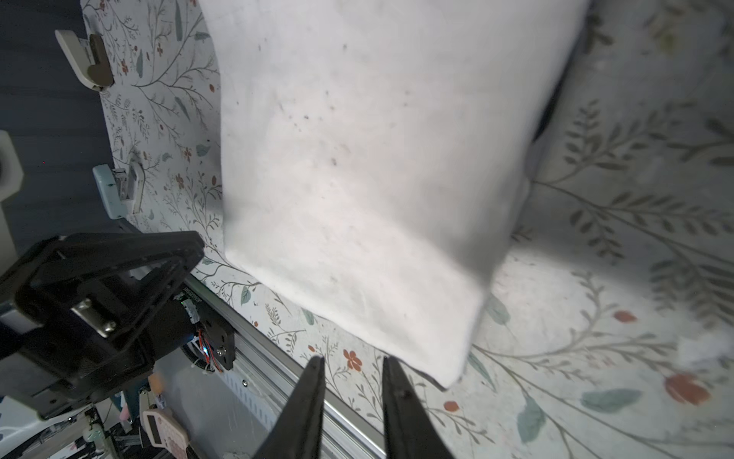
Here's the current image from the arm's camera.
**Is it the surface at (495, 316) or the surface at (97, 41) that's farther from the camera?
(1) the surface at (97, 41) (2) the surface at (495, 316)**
1

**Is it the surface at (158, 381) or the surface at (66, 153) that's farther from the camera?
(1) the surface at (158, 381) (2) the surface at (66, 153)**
1

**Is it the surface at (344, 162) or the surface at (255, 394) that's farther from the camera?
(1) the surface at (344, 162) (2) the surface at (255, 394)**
2

